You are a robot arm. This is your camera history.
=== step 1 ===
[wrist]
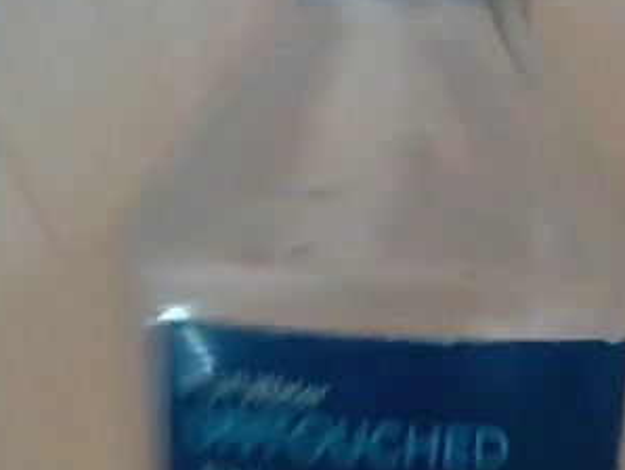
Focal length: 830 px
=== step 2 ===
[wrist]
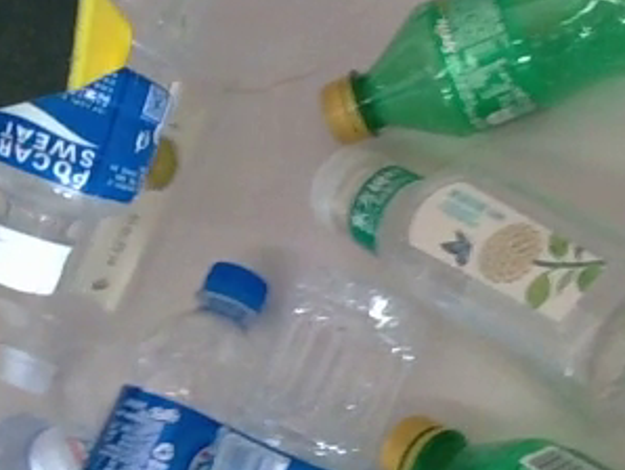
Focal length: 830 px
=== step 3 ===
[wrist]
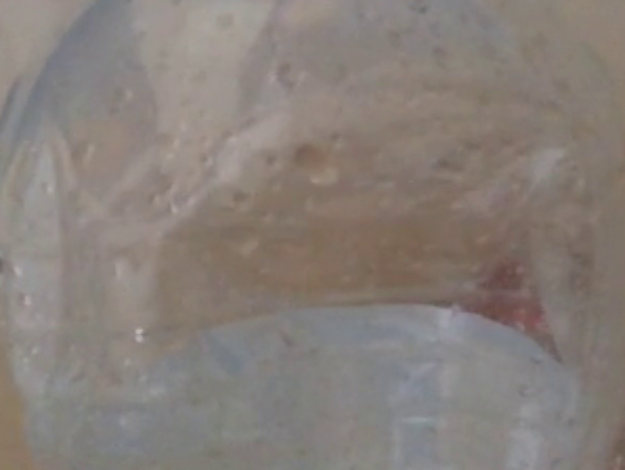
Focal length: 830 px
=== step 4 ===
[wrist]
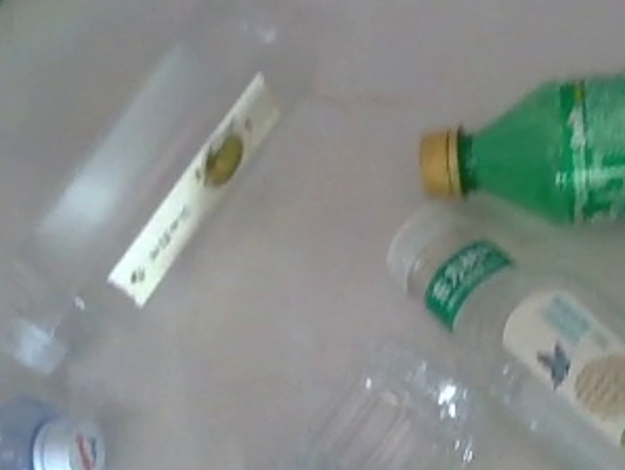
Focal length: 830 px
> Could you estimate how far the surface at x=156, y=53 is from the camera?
50.5cm
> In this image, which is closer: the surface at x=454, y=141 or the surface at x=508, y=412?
the surface at x=508, y=412
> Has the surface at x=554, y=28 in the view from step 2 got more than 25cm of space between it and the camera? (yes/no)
yes
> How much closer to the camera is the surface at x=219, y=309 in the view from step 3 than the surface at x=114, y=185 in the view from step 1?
31.1cm
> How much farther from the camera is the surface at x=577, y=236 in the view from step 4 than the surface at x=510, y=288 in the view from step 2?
8.4cm
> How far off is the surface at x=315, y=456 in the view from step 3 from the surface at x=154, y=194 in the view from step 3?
2.7cm
